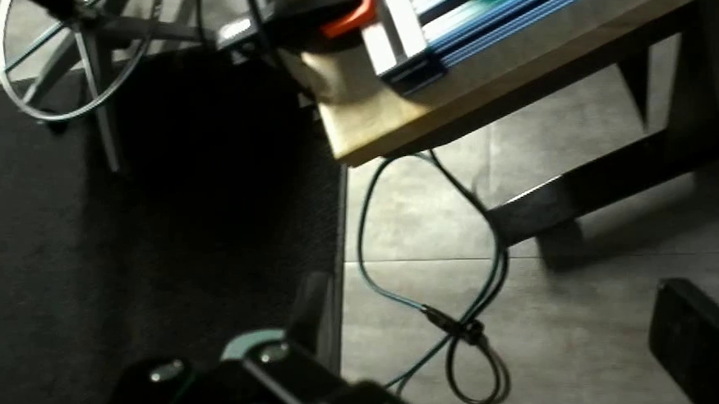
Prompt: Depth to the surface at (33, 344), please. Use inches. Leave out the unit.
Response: 61.4

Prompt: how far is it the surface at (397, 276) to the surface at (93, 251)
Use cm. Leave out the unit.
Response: 81.8

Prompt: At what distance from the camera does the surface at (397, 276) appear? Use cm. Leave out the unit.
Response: 117.9

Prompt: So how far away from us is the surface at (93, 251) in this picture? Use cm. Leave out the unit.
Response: 152.6

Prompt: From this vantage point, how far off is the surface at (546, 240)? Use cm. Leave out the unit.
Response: 106.5

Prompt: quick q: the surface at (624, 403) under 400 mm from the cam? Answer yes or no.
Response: No

